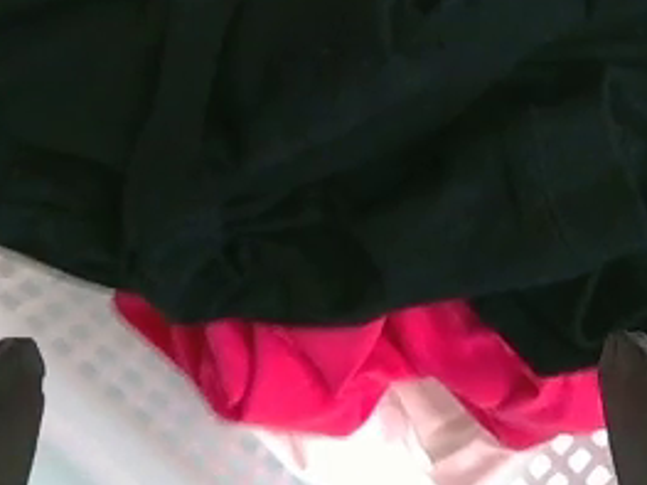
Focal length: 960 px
Distance from the point at (x=313, y=370) to the point at (x=574, y=212)?
A. 27 mm
B. 90 mm
C. 49 mm
D. 163 mm
Answer: B.
Farther one, the point at (x=362, y=417) or the point at (x=188, y=87)?
A. the point at (x=188, y=87)
B. the point at (x=362, y=417)
Answer: B.
What is the depth value of the point at (x=313, y=370)?
A. 200 mm
B. 606 mm
C. 289 mm
D. 419 mm
Answer: C.
